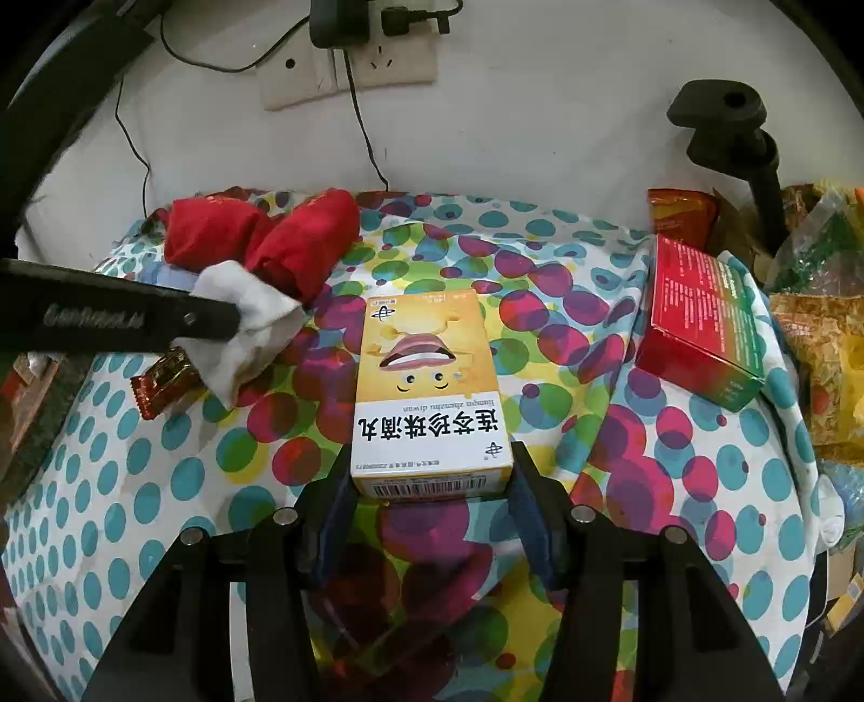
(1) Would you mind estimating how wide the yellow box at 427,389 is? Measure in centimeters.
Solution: Around 4.9 cm.
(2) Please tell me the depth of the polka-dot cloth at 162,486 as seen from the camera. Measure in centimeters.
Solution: Around 12.2 cm.
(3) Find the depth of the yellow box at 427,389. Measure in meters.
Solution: Around 0.113 m.
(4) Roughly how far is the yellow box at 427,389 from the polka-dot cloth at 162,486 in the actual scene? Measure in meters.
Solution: Around 0.148 m.
